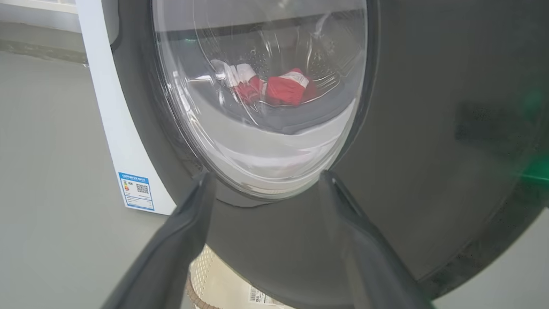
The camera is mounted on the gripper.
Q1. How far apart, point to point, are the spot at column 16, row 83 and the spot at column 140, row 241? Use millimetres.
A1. 1068 mm

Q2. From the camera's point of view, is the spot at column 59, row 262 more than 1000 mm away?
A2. no

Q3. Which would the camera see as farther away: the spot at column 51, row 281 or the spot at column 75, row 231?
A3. the spot at column 75, row 231

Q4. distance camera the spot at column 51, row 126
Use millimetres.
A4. 868 mm

